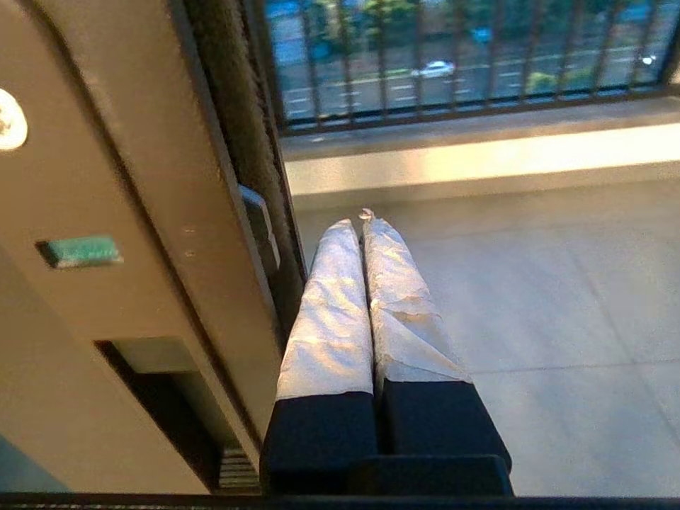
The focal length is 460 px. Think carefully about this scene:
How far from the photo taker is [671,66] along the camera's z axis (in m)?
1.754

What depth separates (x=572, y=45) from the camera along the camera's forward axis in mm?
1697

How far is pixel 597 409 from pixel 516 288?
439 mm

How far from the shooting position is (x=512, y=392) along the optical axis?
1271 mm

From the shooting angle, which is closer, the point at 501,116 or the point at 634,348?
the point at 634,348

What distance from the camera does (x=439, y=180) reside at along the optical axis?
1865 millimetres

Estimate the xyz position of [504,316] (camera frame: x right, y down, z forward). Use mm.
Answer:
(508, 192, 1455)

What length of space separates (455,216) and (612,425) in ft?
2.909

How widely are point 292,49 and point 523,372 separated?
4.308 feet

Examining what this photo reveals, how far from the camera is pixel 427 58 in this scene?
169.4cm

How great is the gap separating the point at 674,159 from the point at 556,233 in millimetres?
619

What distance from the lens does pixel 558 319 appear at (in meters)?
1.431

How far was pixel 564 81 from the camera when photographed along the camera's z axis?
5.841 ft

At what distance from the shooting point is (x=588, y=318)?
142.6 cm

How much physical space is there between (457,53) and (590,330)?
1.045 m

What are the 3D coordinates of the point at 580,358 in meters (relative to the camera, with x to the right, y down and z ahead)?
(0.678, 0.295, 1.328)

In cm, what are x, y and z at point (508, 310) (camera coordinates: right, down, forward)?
(52.5, 17.6, 147.2)

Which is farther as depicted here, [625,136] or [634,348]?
[625,136]

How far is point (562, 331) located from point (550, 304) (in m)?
0.101

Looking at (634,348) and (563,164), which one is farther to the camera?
(563,164)

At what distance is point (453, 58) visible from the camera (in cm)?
169.9
